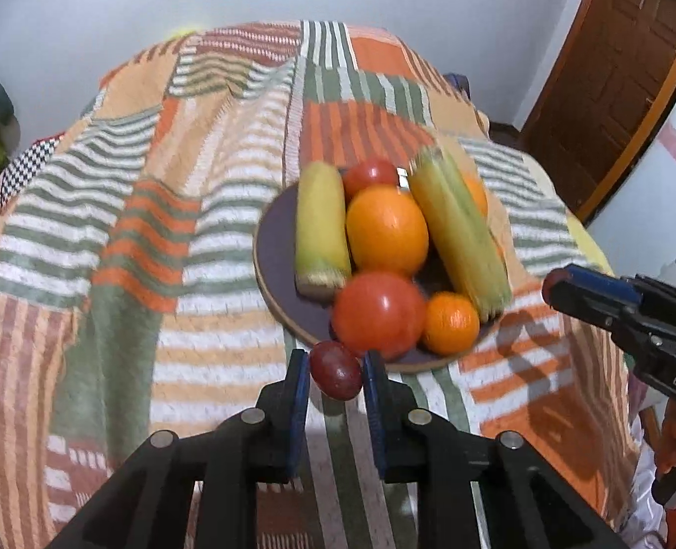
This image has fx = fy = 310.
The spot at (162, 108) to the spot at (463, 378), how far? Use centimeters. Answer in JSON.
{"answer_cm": 43.4}
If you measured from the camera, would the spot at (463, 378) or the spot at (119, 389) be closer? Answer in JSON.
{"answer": "spot at (119, 389)"}
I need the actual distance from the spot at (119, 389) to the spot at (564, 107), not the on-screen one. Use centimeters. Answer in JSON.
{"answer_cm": 230.4}
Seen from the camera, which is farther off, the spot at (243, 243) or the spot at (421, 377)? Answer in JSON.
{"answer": "spot at (243, 243)"}
